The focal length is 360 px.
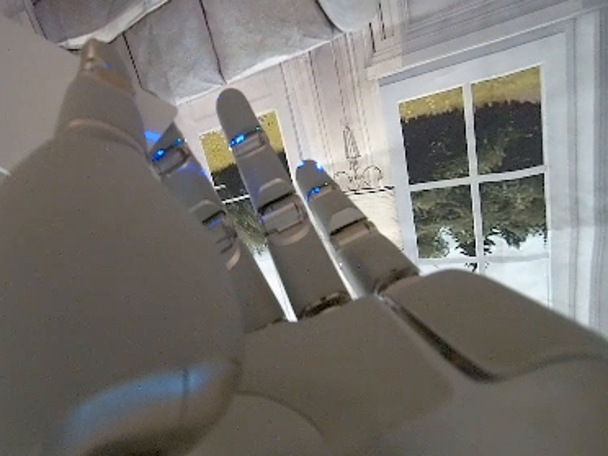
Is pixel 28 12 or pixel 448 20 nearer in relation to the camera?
pixel 448 20

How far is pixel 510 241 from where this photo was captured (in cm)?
62.8

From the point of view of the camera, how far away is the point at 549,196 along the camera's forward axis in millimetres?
595

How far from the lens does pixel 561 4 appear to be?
520mm

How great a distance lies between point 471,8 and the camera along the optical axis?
53.2 centimetres

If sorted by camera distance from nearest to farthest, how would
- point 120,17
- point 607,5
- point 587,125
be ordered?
point 607,5 → point 587,125 → point 120,17

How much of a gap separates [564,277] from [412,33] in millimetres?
388

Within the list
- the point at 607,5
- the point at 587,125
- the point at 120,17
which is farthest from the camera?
the point at 120,17

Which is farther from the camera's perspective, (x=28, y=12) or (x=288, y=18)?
(x=28, y=12)

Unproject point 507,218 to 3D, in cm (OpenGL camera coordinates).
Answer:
(28.1, 1.3, -61.6)

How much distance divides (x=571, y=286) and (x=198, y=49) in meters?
0.66

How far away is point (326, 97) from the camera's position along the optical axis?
0.62 m

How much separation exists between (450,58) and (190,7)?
39.9cm

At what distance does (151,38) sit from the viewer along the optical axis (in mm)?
613

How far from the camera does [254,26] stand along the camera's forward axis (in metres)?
0.59

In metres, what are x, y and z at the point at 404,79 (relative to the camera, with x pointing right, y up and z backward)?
(0.136, 0.199, -0.582)

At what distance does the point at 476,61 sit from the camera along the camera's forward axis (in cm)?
55.3

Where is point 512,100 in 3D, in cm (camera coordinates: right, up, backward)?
(26.0, 15.4, -56.0)

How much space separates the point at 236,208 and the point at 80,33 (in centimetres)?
46.0

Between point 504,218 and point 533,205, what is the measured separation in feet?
0.12

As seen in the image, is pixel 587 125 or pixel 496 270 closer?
pixel 587 125

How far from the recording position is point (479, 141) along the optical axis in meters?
0.59

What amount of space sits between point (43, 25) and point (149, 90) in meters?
0.28
